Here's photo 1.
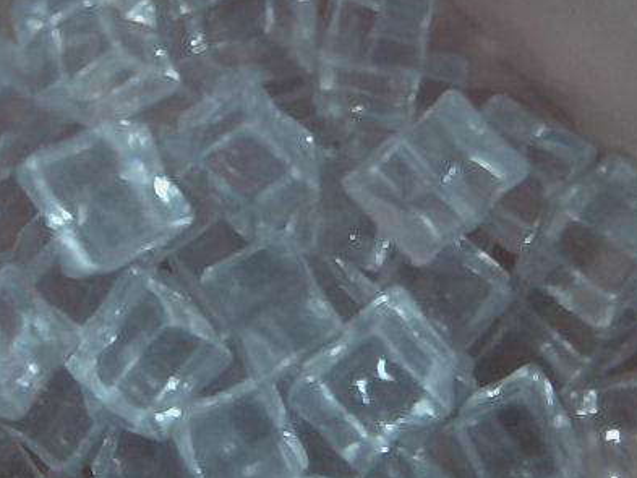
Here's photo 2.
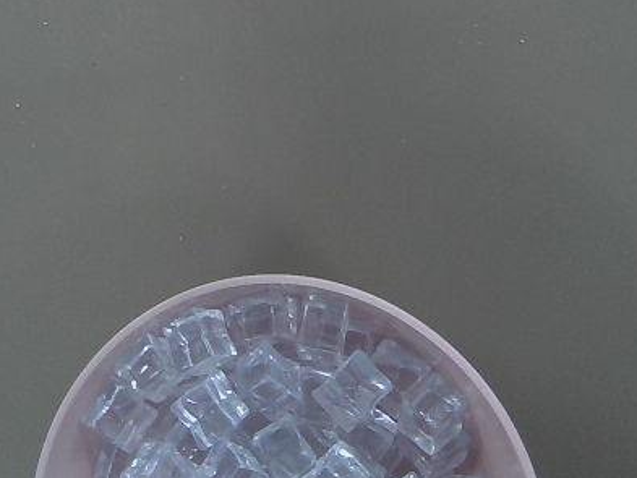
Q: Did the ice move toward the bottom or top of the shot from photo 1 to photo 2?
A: Bottom.
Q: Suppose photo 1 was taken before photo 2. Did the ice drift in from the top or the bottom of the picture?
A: The top.
